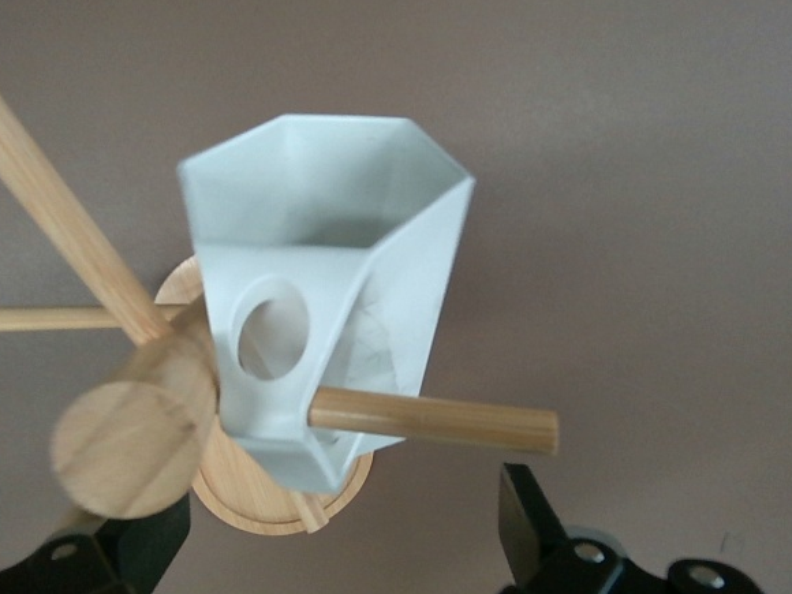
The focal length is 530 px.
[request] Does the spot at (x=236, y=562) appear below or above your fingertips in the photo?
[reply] below
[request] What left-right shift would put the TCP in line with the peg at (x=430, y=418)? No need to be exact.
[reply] right 1 inch
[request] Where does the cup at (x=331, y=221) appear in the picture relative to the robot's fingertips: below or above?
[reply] above
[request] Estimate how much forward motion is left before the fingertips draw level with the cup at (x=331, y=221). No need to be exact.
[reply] 1 inch
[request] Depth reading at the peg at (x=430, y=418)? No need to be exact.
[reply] 5 inches
